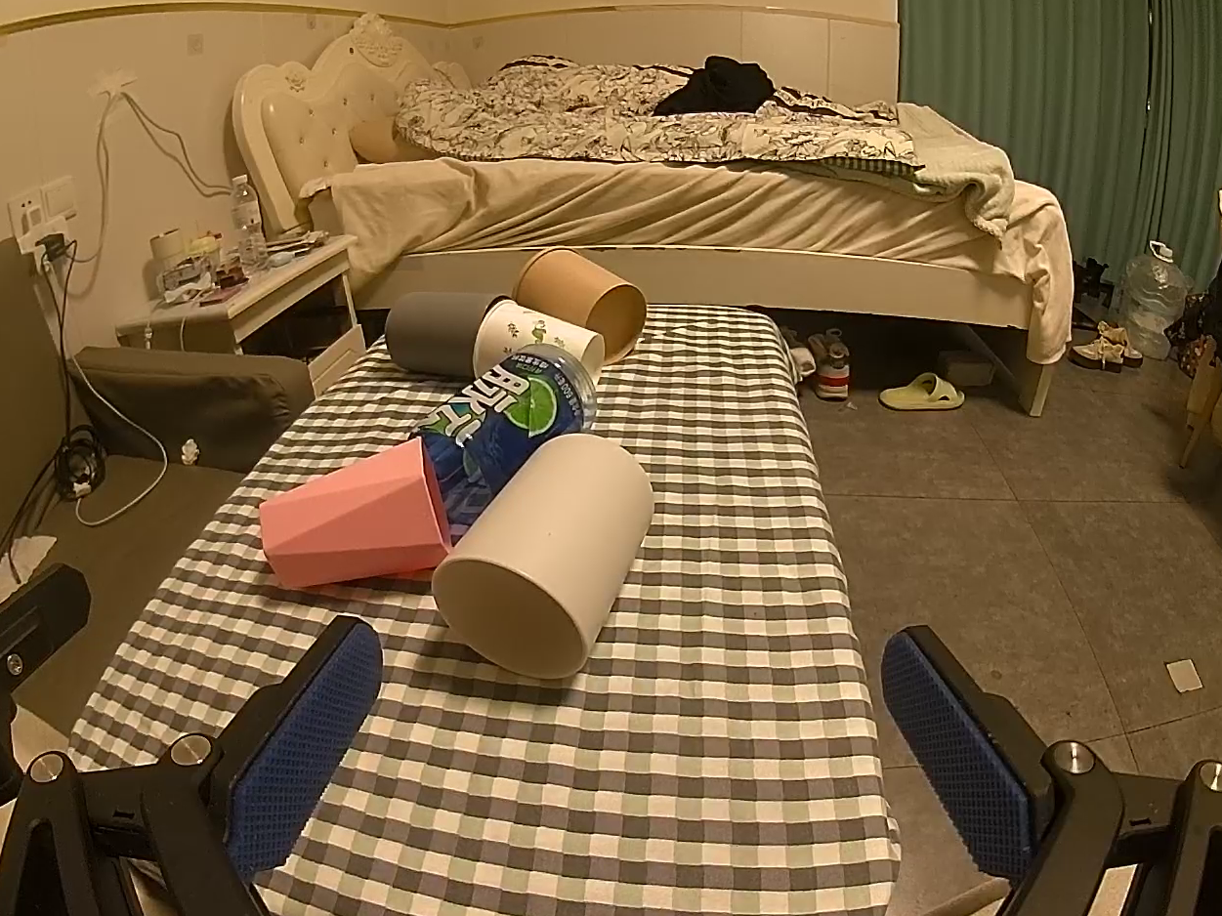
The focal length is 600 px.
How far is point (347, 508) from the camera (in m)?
0.265
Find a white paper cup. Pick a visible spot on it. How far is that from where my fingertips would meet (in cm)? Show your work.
Where the fingertips would meet: at (640, 616), depth ≈ 12.9 cm
White paper cup: at (528, 585), depth ≈ 21.1 cm
Forward = object depth - fingertip depth = 21.1 - 12.9 = 8.2 cm
Right of the fingertips ≈ -3.9 cm
Down from the fingertips ≈ 1.2 cm
Straight-line distance = √(forward² + right² + down²) = √(8.2² + (-3.9)² + 1.2²) = 9.2 cm
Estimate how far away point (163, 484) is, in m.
0.689
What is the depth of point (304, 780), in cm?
7.2
